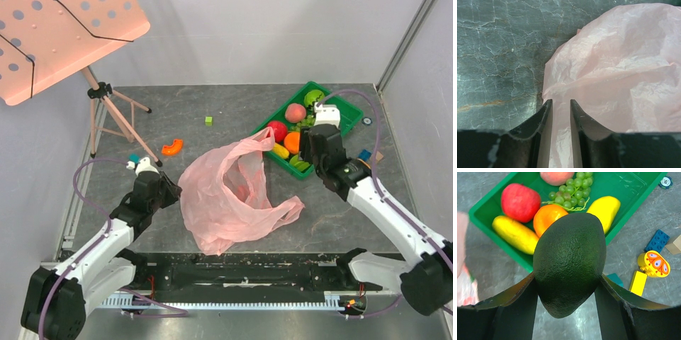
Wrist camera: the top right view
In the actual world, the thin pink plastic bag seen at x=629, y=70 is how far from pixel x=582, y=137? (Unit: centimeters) 12.5
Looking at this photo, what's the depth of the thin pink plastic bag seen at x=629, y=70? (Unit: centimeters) 17.3
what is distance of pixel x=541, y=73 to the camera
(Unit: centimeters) 19.9
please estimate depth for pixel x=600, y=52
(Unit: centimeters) 17.5
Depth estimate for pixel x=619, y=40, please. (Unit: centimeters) 17.8
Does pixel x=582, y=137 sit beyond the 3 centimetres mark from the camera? yes
